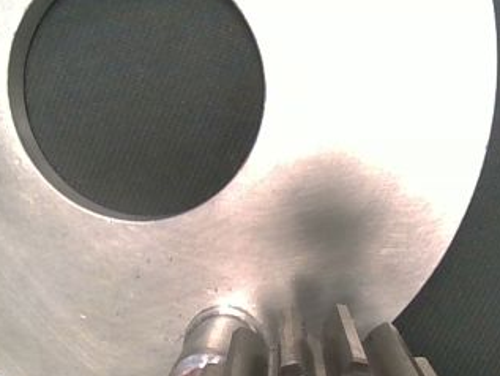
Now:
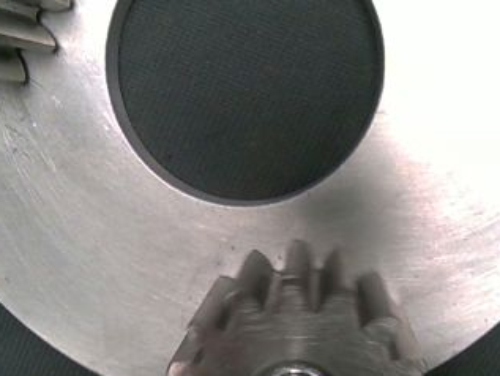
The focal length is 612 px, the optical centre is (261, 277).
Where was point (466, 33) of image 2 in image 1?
[336, 37]
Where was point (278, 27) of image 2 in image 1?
[166, 51]
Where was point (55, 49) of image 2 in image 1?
out of view
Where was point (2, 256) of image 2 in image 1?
out of view
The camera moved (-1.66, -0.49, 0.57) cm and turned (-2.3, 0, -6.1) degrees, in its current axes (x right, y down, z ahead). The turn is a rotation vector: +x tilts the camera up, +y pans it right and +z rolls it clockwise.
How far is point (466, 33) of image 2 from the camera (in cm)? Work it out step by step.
Same point in image 1: (336, 37)
Lens distortion: small
Without the rotation = (336, 37) rotated by (2.3, 0, 6.1) degrees = (364, 18)
Shift in x = 364 − 466 = -102 px
Pixels from centre = 364 − 261 = 103 px
Depth = (focal length × move right − pixels from centre × move ahead) / shift = (612 × (-1.66) − 103 × 0.57) / (-102) = (-1015.92 − 58.71) / (-102) = -1074.63 / (-102) = 10.5 cm
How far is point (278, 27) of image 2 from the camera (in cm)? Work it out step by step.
Same point in image 1: (166, 51)
Lens distortion: small
Without the rotation = (166, 51) rotated by (2.3, 0, 6.1) degrees = (191, 14)
Shift in x = 191 − 278 = -87 px
Pixels from centre = 191 − 261 = -70 px
Depth = (focal length × move right − pixels from centre × move ahead) / shift = (612 × (-1.66) − (-70) × 0.57) / (-87) = (-1015.92 − (-39.9)) / (-87) = -976.02 / (-87) = 11.2 cm
